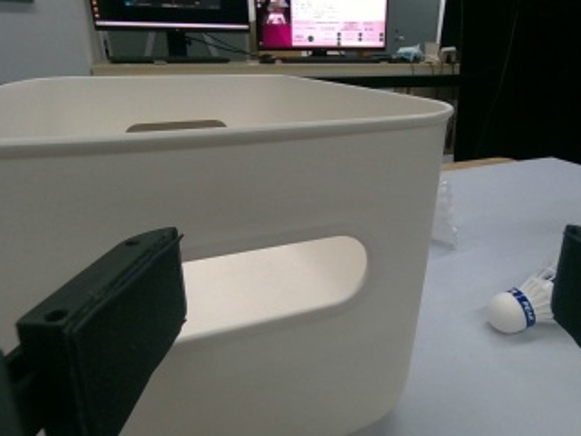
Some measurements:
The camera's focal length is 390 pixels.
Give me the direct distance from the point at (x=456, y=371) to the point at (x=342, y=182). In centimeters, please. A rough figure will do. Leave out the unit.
16
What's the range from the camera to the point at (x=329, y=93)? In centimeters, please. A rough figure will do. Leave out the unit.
25
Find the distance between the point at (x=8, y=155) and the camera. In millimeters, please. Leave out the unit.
90
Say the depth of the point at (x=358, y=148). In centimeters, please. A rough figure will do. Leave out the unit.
12
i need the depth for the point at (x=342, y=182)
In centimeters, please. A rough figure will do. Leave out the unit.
12
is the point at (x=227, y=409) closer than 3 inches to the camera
Nope
